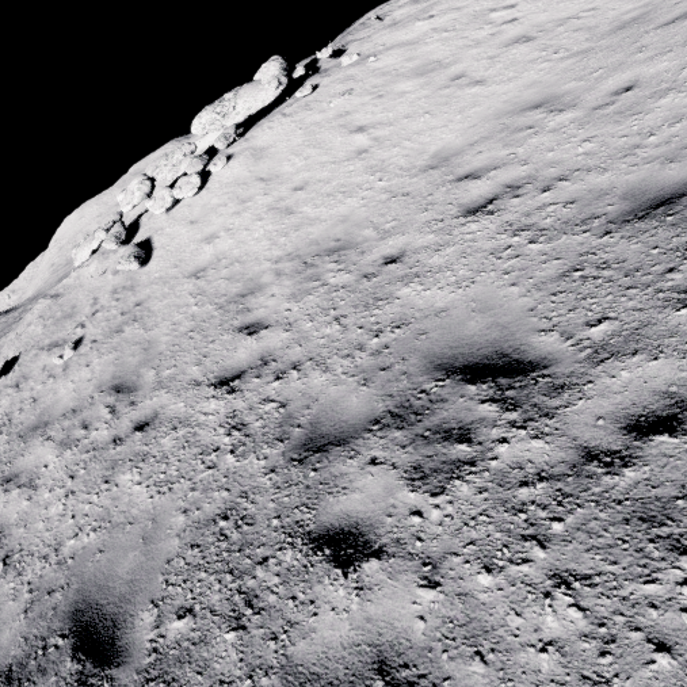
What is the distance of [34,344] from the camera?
33.9ft

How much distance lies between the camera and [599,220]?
15.0 feet

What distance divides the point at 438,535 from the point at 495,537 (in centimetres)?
39

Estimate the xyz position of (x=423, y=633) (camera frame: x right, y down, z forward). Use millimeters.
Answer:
(471, 1707, 2397)

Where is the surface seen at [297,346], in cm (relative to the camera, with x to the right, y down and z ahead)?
(-59, 5, 574)

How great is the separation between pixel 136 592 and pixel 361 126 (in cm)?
975

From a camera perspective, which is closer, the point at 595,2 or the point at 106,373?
the point at 106,373

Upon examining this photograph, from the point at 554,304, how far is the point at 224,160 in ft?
34.4

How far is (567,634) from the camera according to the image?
2.06m

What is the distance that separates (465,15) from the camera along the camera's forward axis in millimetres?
11550

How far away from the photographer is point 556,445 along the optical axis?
290 cm

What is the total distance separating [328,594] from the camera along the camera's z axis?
2.89 meters

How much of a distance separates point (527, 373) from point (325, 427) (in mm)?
1986

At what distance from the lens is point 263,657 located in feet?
9.06

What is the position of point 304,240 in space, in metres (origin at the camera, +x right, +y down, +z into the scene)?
(-0.69, -1.85, 8.14)

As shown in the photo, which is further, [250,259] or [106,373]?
[250,259]

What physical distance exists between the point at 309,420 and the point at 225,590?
175cm

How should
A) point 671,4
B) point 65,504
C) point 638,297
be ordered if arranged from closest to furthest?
point 638,297 → point 65,504 → point 671,4

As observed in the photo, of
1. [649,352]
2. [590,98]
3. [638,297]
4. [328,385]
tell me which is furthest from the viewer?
[590,98]

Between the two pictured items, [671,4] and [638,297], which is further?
[671,4]

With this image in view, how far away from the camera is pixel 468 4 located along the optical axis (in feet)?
39.3

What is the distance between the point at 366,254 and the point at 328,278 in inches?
26.8

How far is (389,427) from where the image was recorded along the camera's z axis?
3883mm
